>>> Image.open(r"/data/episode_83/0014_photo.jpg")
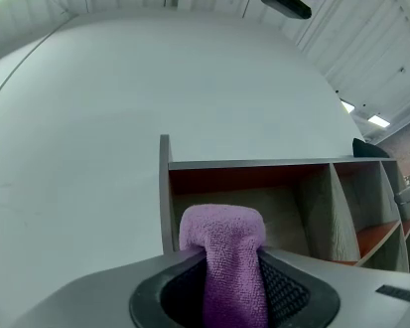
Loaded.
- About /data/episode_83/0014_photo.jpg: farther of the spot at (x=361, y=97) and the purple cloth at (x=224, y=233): The spot at (x=361, y=97)
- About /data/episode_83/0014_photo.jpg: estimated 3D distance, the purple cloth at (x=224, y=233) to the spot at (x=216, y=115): 39.0 cm
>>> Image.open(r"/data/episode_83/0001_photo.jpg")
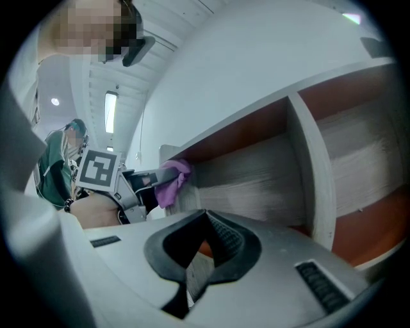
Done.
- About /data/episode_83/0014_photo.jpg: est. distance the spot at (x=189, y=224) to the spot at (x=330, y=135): 67.9 cm
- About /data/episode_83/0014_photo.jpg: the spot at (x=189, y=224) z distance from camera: 10.7 cm
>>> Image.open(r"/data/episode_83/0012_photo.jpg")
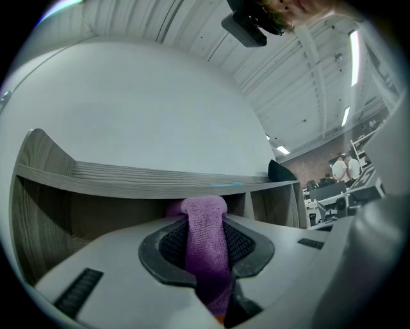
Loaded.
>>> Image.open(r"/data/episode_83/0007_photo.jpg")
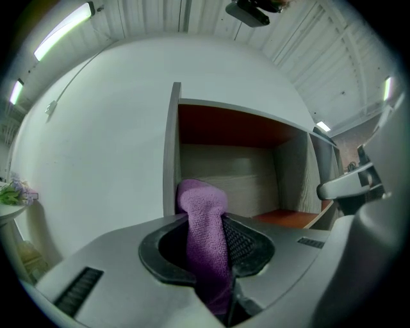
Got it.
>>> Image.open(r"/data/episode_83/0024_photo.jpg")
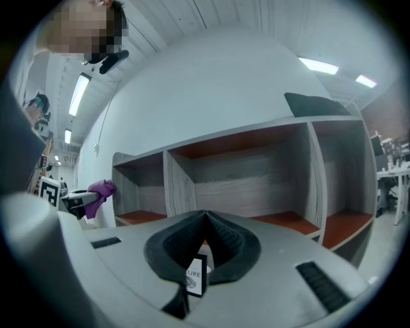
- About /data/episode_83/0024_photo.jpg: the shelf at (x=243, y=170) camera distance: 27.9 cm
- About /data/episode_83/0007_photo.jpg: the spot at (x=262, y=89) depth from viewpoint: 39.6 cm
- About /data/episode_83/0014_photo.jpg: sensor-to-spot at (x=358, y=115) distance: 223.4 cm
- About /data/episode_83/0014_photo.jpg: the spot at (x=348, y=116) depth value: 61.4 cm
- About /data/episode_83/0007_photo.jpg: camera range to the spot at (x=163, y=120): 25.8 cm
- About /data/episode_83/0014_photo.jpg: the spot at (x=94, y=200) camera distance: 29.5 cm
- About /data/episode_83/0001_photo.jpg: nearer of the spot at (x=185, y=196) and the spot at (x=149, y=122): The spot at (x=185, y=196)
